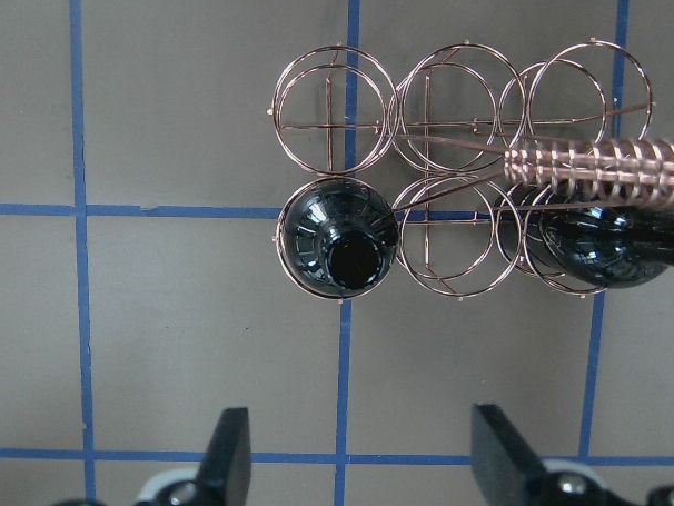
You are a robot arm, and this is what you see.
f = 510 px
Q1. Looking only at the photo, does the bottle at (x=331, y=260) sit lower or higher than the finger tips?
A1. higher

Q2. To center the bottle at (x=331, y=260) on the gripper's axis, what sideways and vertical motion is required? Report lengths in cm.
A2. left: 0.7, then up: 4.4

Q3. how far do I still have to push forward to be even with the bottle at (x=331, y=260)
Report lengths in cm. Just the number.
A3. 6.2

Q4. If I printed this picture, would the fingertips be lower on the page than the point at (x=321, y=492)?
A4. no

